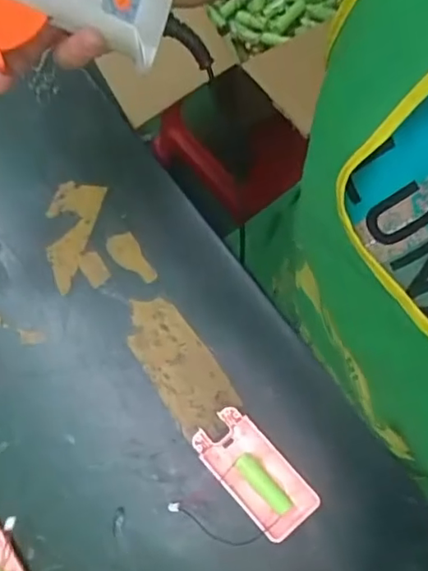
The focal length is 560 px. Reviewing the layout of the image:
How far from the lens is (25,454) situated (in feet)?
1.334

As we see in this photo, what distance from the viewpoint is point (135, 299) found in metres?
0.441

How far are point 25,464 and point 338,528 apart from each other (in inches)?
9.20

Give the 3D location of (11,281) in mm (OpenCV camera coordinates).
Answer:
(-160, -2, 451)

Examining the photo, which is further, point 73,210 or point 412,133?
point 73,210

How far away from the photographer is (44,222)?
46.5 centimetres

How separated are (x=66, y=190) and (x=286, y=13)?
42.0cm

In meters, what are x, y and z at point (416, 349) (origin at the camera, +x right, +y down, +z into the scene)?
(0.101, 0.033, 0.281)

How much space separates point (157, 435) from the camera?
16.20 inches

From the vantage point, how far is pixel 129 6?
34.3 centimetres

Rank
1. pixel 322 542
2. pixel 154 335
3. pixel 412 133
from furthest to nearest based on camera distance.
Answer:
1. pixel 154 335
2. pixel 322 542
3. pixel 412 133

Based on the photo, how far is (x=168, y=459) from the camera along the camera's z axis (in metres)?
0.407

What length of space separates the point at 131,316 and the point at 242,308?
0.086 m

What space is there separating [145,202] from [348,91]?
0.217 metres

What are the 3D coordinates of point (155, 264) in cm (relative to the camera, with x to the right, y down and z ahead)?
(-4.6, -1.4, 45.1)

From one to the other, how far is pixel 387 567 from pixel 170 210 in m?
0.316

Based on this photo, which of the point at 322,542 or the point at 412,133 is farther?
the point at 322,542

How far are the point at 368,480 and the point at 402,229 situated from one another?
19.7 cm

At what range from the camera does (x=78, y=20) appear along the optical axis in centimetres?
34.3

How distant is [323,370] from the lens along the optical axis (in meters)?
0.418

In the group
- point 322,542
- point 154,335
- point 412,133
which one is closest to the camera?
point 412,133

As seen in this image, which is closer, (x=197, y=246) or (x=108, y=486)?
(x=108, y=486)

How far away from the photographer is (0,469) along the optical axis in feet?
1.327
